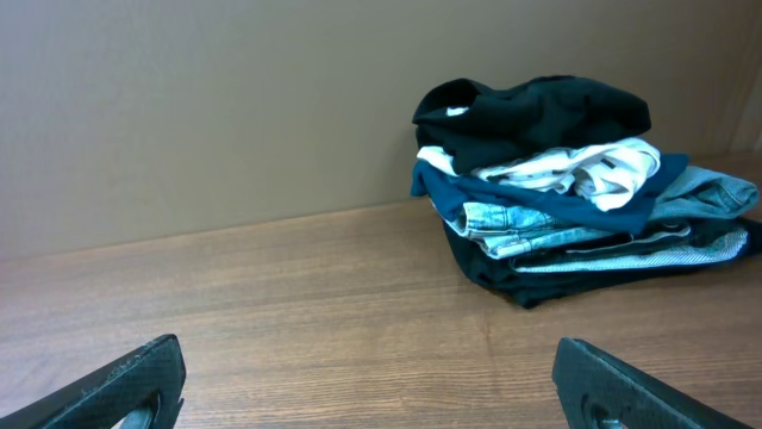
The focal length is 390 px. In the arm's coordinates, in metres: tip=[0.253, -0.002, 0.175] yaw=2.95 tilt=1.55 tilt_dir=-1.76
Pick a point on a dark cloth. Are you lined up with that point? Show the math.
Dark cloth: pixel (562, 111)
Where the gripper would land, going straight down: below the image
Offset right in the image ~ 0.180 m
Offset up in the image ~ 0.325 m
Image right, in the arm's axes = (cos(yaw), sin(yaw)) = (cos(2.95), sin(2.95)) = (-0.982, 0.190)
Image up, in the arm's axes = (-sin(yaw), cos(yaw)) = (-0.190, -0.982)
Move = offset right * image right + offset up * image up = 0.180 * (-0.982, 0.190) + 0.325 * (-0.190, -0.982) = (-0.239, -0.285) m
New position = tip + move = (0.253, -0.002) + (-0.239, -0.285) = (0.014, -0.287) m
Length of the move = sqrt((-0.239)**2 + (-0.285)**2) = 0.372 m
Lined up (within 0.02 m)? 0.372 >= 0.02, so no
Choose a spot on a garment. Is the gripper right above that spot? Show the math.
Garment: pixel (610, 168)
Where the gripper would land, going straight down: below the image
Offset right in the image ~ 0.208 m
Offset up in the image ~ 0.281 m
Image right, in the arm's axes = (cos(yaw), sin(yaw)) = (cos(2.95), sin(2.95)) = (-0.982, 0.190)
Image up, in the arm's axes = (-sin(yaw), cos(yaw)) = (-0.190, -0.982)
Move = offset right * image right + offset up * image up = 0.208 * (-0.982, 0.190) + 0.281 * (-0.190, -0.982) = (-0.258, -0.236) m
New position = tip + move = (0.253, -0.002) + (-0.258, -0.236) = (-0.005, -0.238) m
Length of the move = sqrt((-0.258)**2 + (-0.236)**2) = 0.350 m
Lined up (within 0.02 m)? 0.350 >= 0.02, so no
